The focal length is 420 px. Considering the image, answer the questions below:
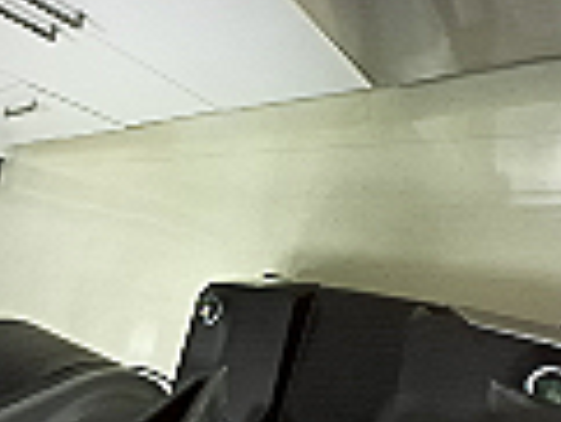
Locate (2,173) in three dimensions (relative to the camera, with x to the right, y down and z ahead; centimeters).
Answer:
(-157.5, -21.1, 241.0)

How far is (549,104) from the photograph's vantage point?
0.754 meters

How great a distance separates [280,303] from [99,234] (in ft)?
3.724

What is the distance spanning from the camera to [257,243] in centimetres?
110.8

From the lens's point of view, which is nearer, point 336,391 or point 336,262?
point 336,391

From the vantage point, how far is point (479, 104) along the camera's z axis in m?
0.831

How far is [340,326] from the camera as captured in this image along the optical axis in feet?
2.201

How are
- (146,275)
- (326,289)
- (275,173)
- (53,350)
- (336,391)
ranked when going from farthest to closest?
(146,275) → (275,173) → (326,289) → (336,391) → (53,350)

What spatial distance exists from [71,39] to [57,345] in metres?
0.837

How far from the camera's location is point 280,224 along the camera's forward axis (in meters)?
1.074

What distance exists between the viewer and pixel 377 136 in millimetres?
957

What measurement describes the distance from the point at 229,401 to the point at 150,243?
81.3 centimetres

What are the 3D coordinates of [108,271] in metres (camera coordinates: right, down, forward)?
(-0.609, 0.215, 1.508)

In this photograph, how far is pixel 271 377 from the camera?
663 mm

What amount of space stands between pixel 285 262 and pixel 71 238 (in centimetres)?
111.3

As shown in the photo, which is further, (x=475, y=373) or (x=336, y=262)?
(x=336, y=262)

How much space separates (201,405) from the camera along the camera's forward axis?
4.77 inches

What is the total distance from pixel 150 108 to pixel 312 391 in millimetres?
968

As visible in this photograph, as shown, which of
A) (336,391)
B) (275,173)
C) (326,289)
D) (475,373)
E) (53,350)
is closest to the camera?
(53,350)

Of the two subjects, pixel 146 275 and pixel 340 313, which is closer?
pixel 340 313

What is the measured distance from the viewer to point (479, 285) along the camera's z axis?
2.506 ft

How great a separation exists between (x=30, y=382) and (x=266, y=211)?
2.864 feet

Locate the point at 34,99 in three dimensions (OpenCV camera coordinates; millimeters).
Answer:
(-786, -357, 1358)
